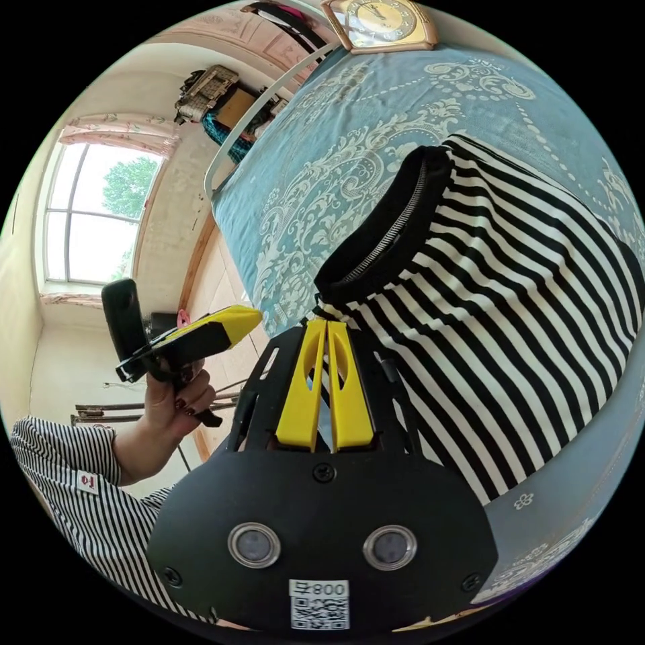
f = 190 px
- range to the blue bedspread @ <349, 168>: 23.1 centimetres.
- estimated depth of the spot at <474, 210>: 11.9 centimetres.
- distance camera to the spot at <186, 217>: 205.7 centimetres.
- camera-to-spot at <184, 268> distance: 264.1 centimetres.
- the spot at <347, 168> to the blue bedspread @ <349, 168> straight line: 0.5 centimetres.
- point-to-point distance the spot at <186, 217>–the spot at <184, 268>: 92.9 centimetres.
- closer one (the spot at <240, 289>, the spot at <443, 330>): The spot at <443, 330>.
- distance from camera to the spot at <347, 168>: 23.4 centimetres.
